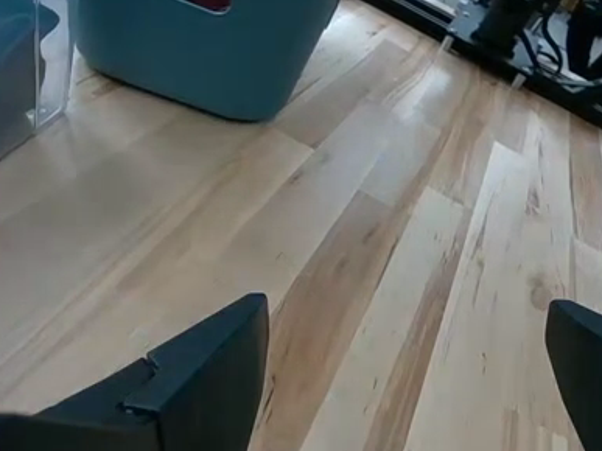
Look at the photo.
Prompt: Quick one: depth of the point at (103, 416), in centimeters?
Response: 6.2 centimeters

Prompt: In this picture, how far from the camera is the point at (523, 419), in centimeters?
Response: 26.3 centimeters

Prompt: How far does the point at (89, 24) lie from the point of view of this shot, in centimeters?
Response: 35.5 centimeters

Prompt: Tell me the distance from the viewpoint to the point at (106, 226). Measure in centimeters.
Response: 28.7 centimeters

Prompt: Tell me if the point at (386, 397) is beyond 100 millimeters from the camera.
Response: yes

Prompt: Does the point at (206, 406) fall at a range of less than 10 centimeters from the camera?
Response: yes

